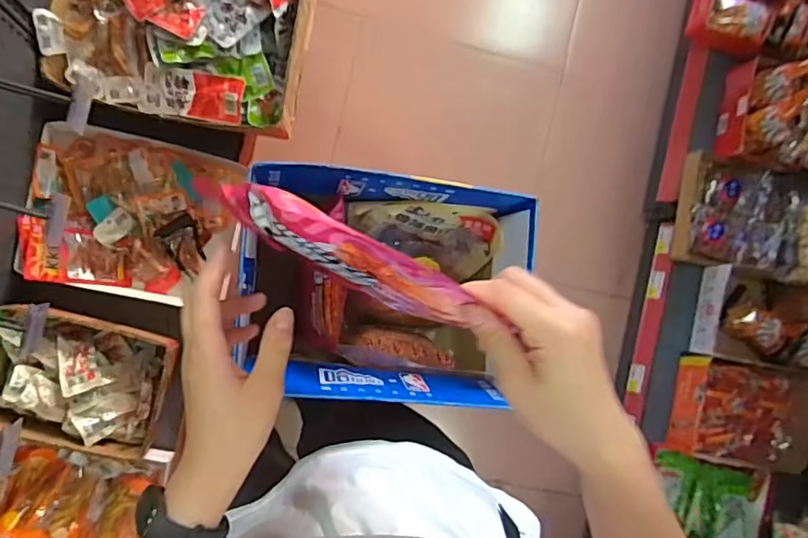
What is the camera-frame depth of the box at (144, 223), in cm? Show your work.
Edge pixels: (30, 178), (222, 223)
Real size across the view ~ 36.6 cm
Size in pixels = sqrt((222 - 30)**2 + (223 - 178)**2) = 197 px
Focal length ~ 570 px
Depth = focal length * real size / size in pixels = 570 * 36.6 / 197 = 105.9 cm
